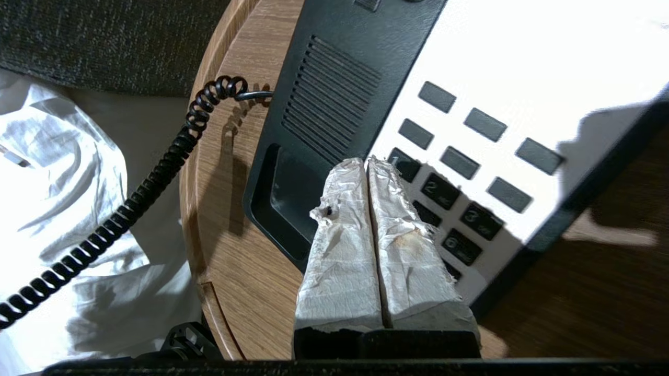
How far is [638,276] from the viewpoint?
0.442ft

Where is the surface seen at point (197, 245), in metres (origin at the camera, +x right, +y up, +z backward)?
(-0.126, -0.049, -0.308)

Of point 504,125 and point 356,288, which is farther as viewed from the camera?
point 504,125

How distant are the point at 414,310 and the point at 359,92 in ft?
0.36

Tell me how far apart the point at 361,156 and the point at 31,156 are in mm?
514

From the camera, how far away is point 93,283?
54.1cm

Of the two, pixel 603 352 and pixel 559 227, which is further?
pixel 603 352

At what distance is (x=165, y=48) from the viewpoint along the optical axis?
0.51 meters

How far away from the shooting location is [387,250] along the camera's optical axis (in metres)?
0.09

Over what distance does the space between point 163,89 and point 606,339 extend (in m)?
0.59

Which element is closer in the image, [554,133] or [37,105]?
[554,133]

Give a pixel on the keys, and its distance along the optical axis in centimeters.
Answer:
(460, 162), 13.3 centimeters

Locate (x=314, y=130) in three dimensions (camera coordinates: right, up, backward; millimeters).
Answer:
(-11, 32, -175)

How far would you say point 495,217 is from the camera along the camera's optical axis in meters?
0.13

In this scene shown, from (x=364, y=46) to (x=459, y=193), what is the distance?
0.08 meters

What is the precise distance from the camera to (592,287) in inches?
5.68

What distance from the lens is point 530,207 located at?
12.0 centimetres

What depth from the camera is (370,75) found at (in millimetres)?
150
